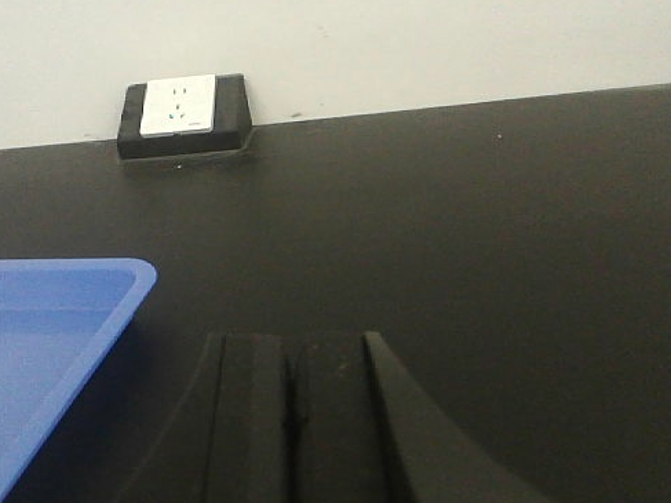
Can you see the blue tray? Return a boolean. true
